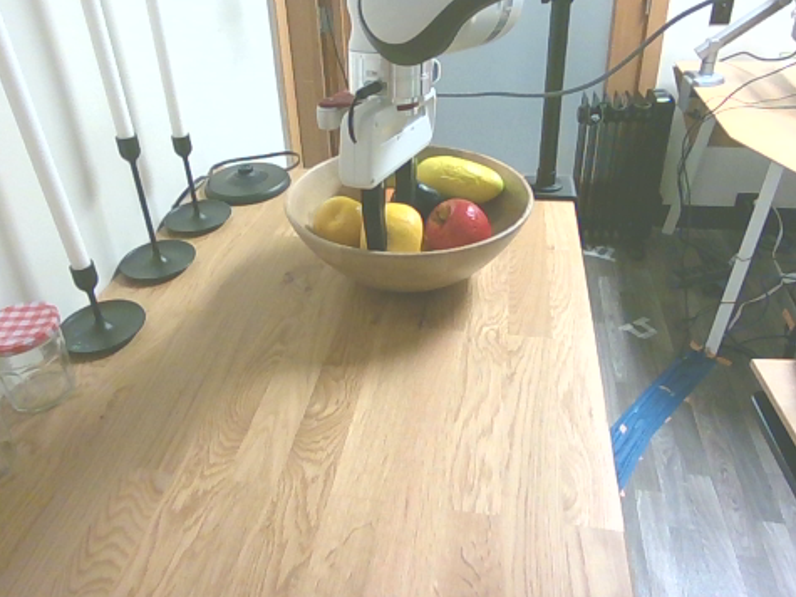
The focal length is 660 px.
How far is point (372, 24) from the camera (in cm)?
54.2
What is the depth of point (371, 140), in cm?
63.3
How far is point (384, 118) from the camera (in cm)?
65.5
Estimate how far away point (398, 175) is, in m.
0.78
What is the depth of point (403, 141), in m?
0.71
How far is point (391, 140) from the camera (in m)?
0.68
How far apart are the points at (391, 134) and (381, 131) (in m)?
0.02
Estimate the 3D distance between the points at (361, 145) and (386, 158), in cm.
4.7
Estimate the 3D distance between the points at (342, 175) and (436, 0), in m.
0.20
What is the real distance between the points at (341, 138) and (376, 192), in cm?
7.6
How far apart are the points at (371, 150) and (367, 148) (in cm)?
0.4
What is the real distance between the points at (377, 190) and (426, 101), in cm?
14.9
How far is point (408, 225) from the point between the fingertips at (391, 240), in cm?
4.1
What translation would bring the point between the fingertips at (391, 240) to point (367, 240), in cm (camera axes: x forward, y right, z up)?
-4.6, -2.8, 0.1
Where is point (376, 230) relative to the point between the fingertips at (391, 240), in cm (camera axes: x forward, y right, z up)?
-5.8, -2.0, 1.2
